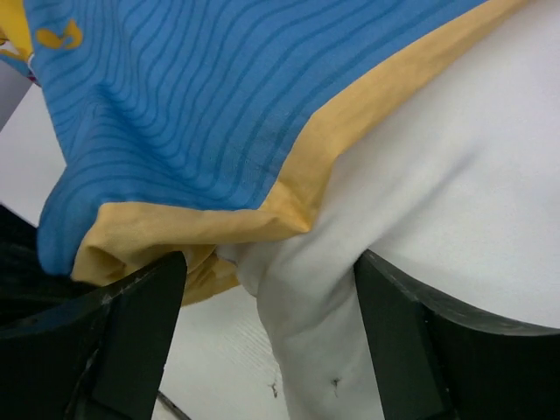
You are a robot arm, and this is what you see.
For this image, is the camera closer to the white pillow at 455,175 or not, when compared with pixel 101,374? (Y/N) N
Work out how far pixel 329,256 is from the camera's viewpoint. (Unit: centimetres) 14.7cm from the camera.
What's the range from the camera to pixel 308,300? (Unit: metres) Looks like 0.150m.
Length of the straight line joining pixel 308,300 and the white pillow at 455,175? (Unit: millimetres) roughly 89mm
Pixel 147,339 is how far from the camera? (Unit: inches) Roughly 4.2in.
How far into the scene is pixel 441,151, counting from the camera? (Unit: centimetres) It's roughly 15.6cm from the lens.
